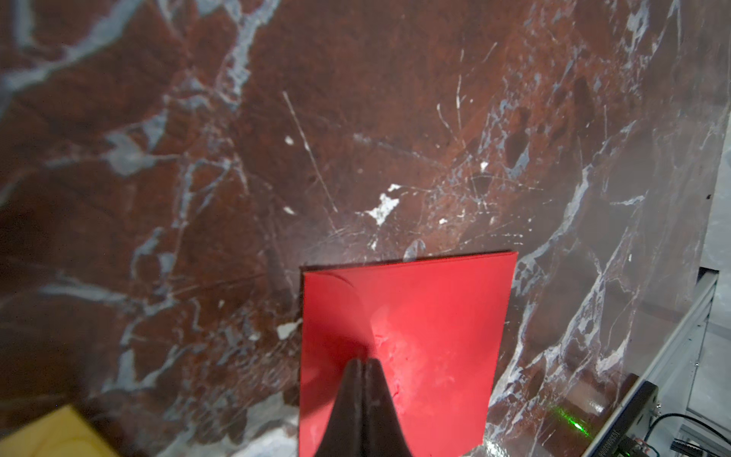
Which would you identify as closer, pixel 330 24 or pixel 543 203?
pixel 330 24

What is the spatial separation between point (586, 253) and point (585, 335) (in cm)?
7.1

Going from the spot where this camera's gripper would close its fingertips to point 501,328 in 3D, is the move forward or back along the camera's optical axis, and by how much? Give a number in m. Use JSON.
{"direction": "forward", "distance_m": 0.044}

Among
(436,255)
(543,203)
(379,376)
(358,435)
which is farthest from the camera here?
(543,203)

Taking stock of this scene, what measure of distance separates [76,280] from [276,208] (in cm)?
4.6

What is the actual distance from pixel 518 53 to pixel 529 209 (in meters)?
0.068

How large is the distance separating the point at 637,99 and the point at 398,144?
0.186 metres

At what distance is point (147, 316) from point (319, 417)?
0.066 metres

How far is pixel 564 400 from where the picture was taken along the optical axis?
0.204 meters

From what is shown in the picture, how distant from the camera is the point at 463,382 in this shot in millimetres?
131

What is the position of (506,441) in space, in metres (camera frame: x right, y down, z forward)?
(0.095, 0.134, 0.171)

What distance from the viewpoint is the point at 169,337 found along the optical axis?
2.70 inches

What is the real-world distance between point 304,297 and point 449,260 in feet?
0.206

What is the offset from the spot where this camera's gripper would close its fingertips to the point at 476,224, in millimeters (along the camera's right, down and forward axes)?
(51, -52, 21)

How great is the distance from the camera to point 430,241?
10.5cm

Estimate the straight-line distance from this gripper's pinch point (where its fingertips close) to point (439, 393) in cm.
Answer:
5.1

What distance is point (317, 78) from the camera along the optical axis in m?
0.073

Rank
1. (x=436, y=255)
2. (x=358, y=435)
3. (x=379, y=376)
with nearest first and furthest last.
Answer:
1. (x=358, y=435)
2. (x=379, y=376)
3. (x=436, y=255)

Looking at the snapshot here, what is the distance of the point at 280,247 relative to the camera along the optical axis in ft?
0.255

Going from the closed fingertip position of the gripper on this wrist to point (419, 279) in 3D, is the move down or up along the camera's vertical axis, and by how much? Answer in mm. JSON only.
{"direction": "up", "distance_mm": 31}

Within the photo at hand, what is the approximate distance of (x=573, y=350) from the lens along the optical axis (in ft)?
0.634

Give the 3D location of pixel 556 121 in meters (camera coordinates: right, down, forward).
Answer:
(0.098, -0.050, 0.129)

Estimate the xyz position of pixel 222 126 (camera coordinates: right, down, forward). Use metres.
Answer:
(-0.036, -0.024, 0.065)

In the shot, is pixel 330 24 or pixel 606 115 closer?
pixel 330 24

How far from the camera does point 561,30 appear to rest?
117mm

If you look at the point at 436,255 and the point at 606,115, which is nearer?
the point at 436,255

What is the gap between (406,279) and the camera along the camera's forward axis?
0.330ft
